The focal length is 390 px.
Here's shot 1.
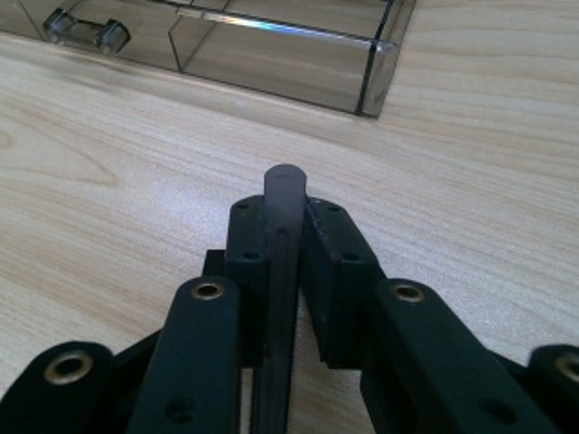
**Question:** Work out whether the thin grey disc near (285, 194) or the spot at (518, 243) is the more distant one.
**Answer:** The spot at (518, 243)

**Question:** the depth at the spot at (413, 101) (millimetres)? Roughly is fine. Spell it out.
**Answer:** One hundred forty-seven millimetres

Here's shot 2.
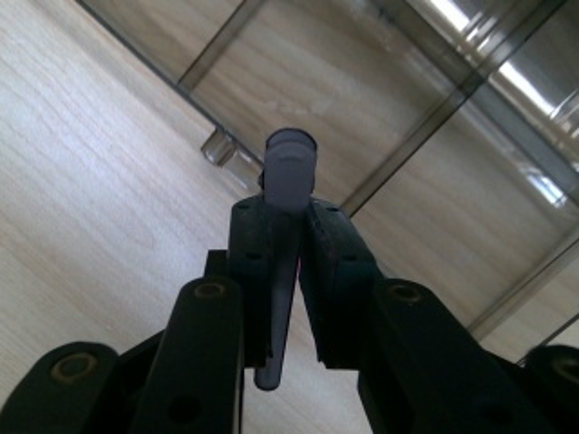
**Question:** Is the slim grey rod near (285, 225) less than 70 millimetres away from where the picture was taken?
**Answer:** Nope

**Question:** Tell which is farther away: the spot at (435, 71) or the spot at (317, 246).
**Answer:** The spot at (435, 71)

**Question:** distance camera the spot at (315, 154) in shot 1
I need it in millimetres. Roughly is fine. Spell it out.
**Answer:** One hundred thirty-four millimetres

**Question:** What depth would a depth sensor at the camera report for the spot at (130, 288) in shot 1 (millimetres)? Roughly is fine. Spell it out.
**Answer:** One hundred ten millimetres

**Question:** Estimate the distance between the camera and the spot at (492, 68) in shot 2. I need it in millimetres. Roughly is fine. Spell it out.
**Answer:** One hundred forty-six millimetres

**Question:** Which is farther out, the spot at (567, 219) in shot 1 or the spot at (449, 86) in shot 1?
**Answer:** The spot at (449, 86) in shot 1

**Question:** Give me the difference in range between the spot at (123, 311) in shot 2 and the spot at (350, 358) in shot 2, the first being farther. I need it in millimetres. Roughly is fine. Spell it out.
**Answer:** Seventy-seven millimetres

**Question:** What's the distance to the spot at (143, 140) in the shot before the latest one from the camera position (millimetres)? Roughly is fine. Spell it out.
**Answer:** One hundred thirty-eight millimetres

